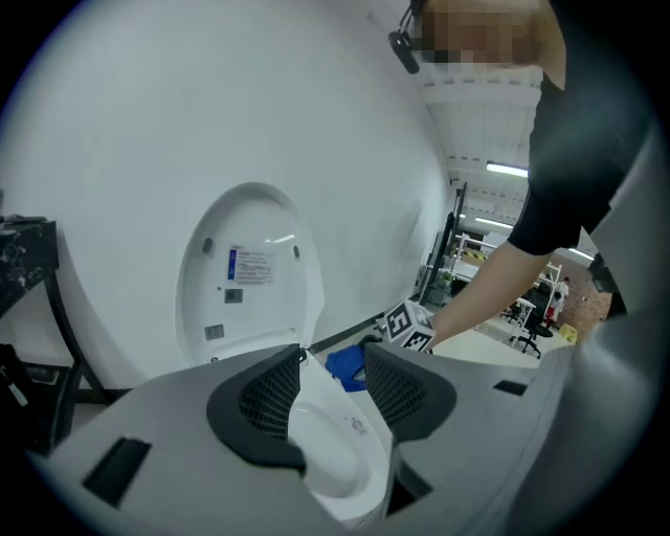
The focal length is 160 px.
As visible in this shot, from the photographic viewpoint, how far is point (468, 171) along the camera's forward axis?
188.1cm

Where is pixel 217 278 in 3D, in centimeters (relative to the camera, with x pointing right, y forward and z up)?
(-30.8, 35.4, -3.1)

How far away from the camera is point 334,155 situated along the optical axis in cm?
60.0

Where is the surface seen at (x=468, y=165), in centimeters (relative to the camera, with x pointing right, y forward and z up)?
(213.6, 183.8, 163.5)

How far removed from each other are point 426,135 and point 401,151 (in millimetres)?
731

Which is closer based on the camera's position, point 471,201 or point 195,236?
point 195,236

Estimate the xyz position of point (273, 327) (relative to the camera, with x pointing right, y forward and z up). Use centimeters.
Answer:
(-21.2, 49.8, -20.5)

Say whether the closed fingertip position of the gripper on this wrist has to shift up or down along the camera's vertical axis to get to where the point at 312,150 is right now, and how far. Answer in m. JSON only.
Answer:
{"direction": "up", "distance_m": 0.496}

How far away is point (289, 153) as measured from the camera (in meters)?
0.453

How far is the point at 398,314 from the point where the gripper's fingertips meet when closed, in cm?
22.1

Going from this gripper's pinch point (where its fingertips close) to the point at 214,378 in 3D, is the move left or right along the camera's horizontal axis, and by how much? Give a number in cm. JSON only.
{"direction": "left", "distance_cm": 6.5}

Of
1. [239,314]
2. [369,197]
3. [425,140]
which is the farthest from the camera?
[425,140]

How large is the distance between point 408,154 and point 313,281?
1282 mm

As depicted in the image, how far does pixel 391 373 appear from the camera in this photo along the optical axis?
8.2cm

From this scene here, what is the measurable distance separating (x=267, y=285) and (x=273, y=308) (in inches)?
3.29

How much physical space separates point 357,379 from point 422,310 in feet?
0.672

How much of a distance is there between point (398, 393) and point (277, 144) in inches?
24.16

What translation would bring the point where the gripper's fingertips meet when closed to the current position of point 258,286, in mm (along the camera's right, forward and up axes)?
(-243, 336, -5)

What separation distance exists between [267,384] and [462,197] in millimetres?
2067

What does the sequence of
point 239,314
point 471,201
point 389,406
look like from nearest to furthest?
point 389,406 → point 239,314 → point 471,201

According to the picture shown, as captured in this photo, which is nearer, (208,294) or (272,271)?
(208,294)

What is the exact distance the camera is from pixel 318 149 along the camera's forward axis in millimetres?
534

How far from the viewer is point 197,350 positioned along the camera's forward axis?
0.315 m

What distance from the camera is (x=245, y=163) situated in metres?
0.367

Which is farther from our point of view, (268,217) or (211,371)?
(268,217)

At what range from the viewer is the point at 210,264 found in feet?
1.107

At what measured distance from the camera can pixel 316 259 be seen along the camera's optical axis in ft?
1.764
